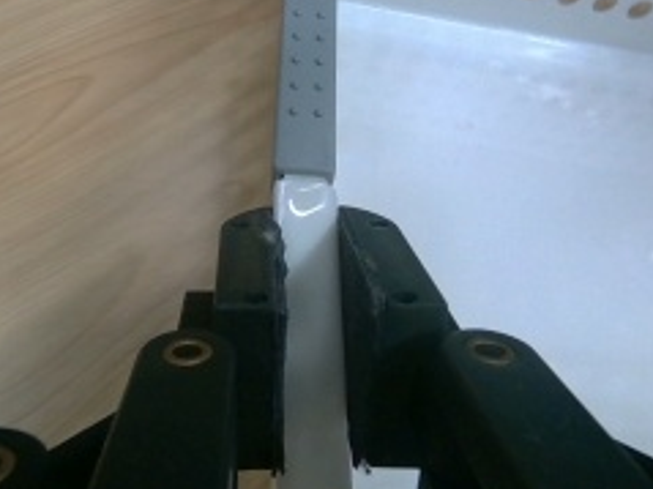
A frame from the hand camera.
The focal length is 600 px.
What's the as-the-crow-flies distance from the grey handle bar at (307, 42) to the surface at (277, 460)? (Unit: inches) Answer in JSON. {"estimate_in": 3.4}
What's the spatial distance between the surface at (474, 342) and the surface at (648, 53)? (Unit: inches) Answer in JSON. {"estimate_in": 9.3}
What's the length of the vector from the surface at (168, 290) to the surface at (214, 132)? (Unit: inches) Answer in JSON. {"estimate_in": 2.3}
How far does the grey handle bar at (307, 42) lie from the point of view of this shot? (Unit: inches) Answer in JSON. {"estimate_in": 5.0}
